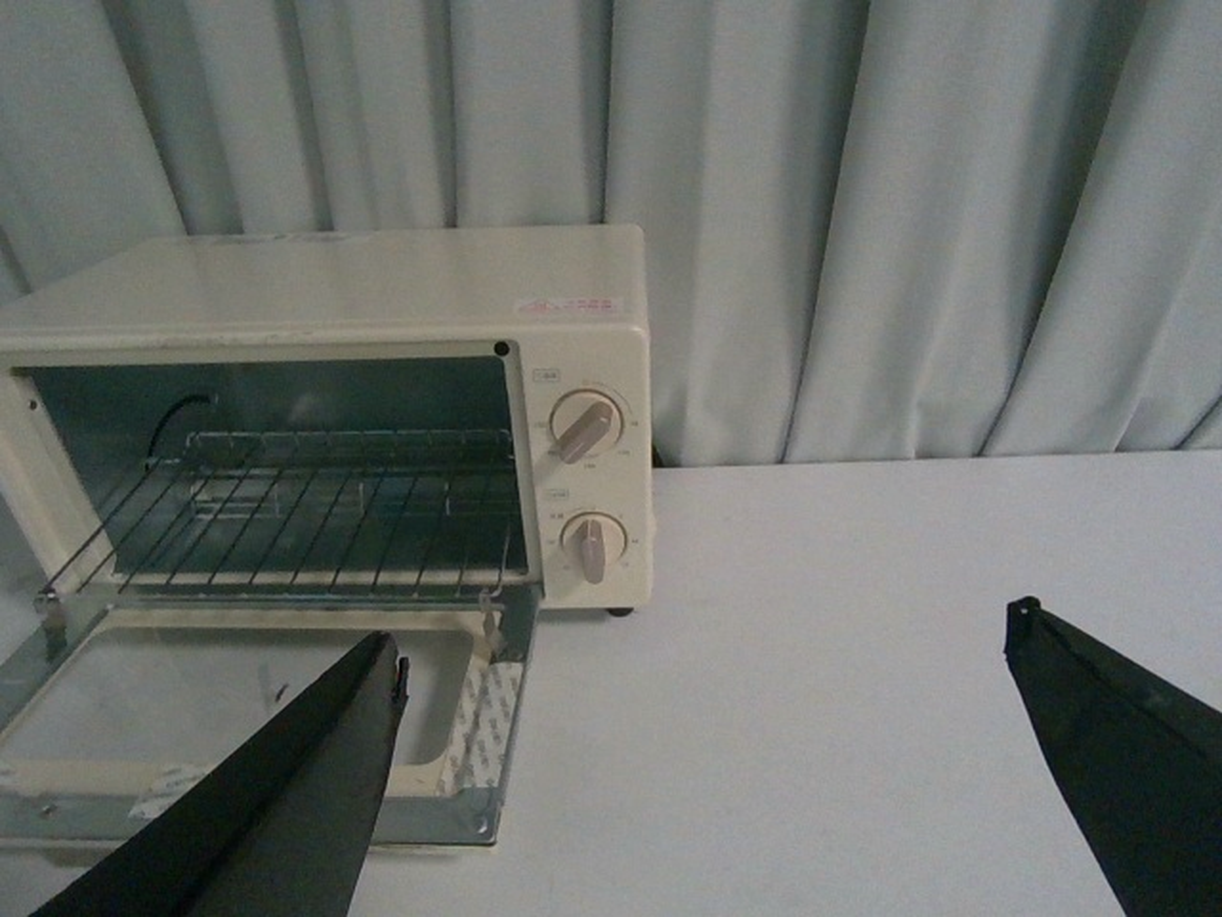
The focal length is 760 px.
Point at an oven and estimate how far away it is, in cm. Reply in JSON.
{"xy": [281, 447], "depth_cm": 55.9}
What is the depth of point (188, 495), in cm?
51.3
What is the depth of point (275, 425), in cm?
55.7
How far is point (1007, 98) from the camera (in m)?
0.477
